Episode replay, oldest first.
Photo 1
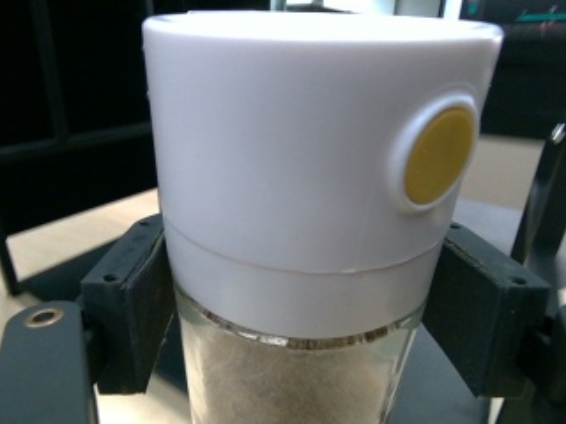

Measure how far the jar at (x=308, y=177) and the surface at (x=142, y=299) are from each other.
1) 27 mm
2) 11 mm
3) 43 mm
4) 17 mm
3
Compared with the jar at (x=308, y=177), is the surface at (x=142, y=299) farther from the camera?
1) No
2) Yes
2
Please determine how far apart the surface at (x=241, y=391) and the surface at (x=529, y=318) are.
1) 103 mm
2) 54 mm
2
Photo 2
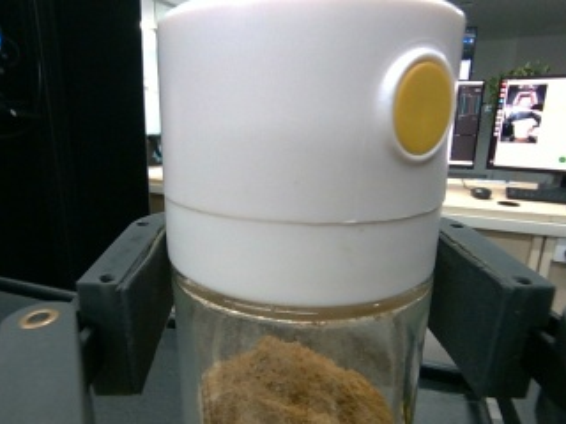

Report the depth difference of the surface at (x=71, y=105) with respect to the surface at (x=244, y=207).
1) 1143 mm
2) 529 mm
1
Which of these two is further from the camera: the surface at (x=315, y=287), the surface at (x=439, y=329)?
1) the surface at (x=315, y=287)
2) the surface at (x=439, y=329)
2
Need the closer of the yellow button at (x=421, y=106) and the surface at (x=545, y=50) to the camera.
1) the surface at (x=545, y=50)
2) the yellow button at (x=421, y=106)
2
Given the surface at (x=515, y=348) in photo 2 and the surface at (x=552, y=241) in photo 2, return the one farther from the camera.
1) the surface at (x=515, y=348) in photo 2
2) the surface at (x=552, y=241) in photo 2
2
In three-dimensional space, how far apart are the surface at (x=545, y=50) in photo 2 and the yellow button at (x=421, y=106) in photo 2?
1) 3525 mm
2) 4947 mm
2
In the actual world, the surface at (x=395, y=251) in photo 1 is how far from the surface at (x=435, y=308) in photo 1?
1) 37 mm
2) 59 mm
1
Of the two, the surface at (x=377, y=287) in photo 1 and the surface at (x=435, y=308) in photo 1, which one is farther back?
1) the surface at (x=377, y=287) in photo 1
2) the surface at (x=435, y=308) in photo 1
2
